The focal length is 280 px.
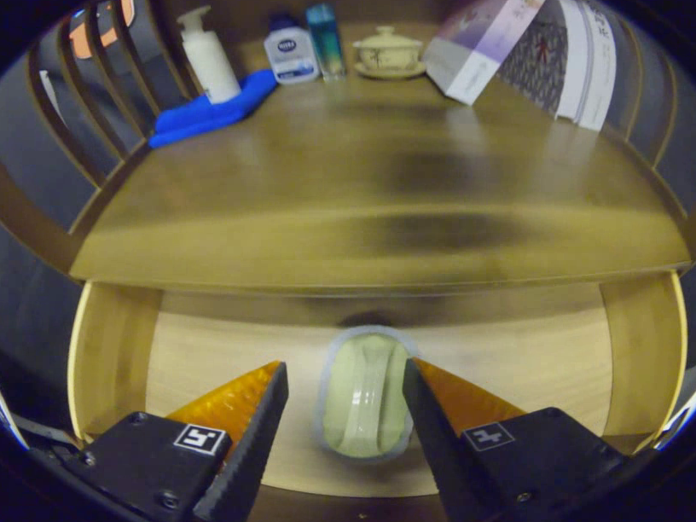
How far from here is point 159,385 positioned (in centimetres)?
19.9

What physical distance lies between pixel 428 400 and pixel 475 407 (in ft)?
0.077

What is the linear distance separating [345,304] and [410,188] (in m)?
0.121

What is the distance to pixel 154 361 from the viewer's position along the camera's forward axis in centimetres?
21.4

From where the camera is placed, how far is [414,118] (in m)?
0.191

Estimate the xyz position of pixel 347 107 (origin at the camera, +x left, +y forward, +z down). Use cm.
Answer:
(0.0, 21.6, -16.3)

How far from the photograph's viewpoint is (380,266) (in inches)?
4.79

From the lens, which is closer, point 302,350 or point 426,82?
point 302,350

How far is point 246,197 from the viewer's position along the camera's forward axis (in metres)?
0.160

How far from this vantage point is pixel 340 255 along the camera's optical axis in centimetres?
12.7

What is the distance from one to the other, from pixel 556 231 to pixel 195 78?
487 mm

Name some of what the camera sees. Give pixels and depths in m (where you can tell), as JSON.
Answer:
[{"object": "teal box", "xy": [325, 38]}, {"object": "drawer", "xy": [118, 356]}, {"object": "small white jar", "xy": [291, 50]}, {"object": "white pump bottle", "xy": [208, 53]}, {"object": "saucer", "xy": [391, 75], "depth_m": 0.239}, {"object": "clear wrapper", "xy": [364, 394]}]

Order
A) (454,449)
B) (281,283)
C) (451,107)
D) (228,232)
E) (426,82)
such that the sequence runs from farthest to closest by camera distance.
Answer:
(426,82) → (451,107) → (228,232) → (281,283) → (454,449)

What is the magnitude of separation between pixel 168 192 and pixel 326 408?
0.222 metres

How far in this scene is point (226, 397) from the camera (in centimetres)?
9.4

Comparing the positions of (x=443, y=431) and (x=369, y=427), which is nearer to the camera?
(x=443, y=431)

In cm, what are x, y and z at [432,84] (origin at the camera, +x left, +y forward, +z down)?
(-9.7, 23.6, -22.7)

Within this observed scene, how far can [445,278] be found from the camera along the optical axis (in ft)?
0.375
